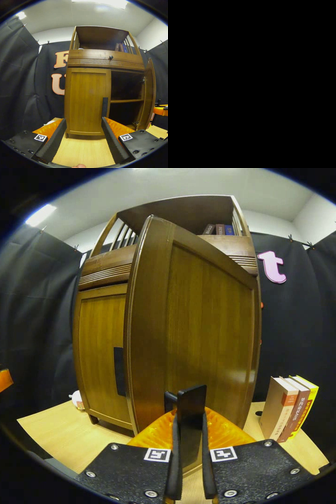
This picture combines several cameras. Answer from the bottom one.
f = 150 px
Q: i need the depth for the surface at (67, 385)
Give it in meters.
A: Approx. 1.06 meters
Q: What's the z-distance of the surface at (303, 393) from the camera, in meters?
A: Approx. 0.28 meters
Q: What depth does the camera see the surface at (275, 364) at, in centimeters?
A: Approx. 75 centimeters
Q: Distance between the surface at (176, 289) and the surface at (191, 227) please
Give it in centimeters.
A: Approx. 86 centimeters
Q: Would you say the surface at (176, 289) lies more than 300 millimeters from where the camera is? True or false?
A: False
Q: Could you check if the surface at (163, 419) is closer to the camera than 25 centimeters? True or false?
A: True
